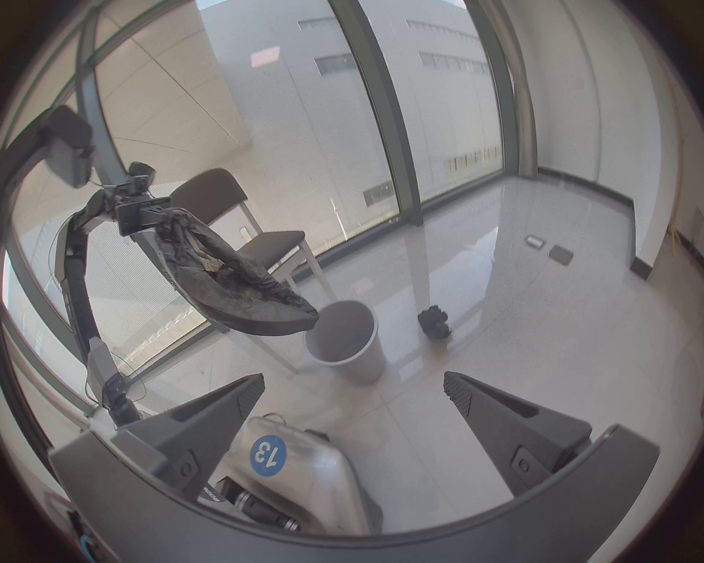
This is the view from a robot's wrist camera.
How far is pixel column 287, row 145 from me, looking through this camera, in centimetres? 85.8 centimetres
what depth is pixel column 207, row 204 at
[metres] 0.624 metres
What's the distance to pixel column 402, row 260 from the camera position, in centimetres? 102.0 centimetres
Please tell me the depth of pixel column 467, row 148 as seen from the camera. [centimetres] 124.7 centimetres
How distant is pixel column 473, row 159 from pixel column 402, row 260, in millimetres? 1294 millimetres
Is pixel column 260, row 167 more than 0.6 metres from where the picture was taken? yes
